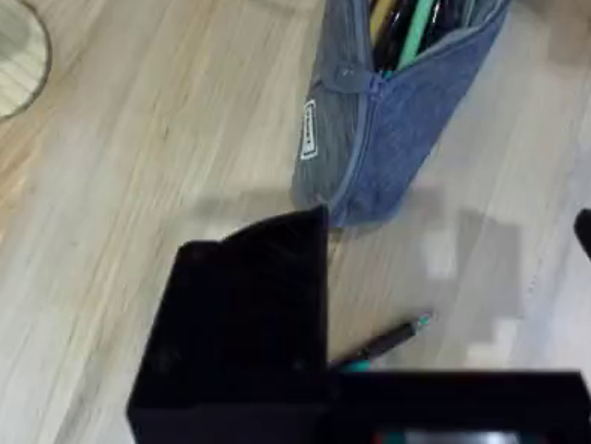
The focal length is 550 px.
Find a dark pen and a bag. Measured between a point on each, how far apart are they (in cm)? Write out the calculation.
Dark pen: pixel (387, 340), depth: about 37.6 cm
Bag: pixel (402, 83), depth: about 32.4 cm
Offset across the image: about 16.7 cm
Depth offset = 37.6 - 32.4 = 5.2 cm
Distance = sqrt(offset across the image^2 + depth offset^2) = sqrt(16.7^2 + 5.2^2) = 17.5 cm
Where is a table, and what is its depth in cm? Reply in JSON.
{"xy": [125, 188], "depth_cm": 39.7}
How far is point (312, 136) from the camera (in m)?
0.35
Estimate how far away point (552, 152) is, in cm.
39.8
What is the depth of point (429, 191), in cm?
39.5
